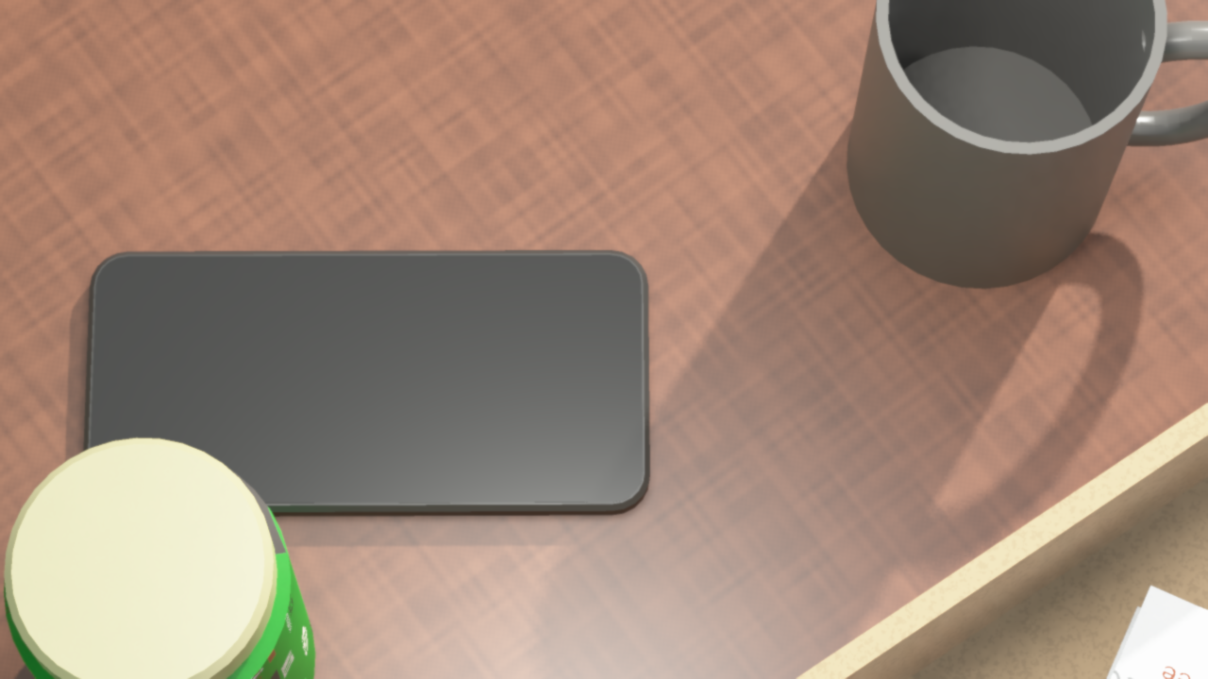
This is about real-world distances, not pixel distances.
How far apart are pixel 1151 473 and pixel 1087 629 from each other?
74 mm

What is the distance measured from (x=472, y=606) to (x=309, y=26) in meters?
0.17

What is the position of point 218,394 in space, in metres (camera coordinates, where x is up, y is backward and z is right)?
(-0.015, -1.023, -0.105)

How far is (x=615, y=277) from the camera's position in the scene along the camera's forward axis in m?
1.03

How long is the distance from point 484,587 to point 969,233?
161mm

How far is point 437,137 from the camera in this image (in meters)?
1.05

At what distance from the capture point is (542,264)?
3.394 feet

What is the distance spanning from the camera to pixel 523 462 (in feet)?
3.34

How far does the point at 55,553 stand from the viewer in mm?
900

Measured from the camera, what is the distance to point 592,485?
3.335ft

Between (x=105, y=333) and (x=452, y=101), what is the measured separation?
0.386 feet

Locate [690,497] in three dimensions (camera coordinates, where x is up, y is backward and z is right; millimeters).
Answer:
(-43, -1024, 23)

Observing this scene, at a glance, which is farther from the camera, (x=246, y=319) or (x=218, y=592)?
(x=246, y=319)

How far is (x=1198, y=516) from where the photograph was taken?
1020 millimetres

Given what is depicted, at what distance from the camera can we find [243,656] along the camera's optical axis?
903 millimetres

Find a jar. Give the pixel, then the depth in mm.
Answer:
(153,572), 899 mm
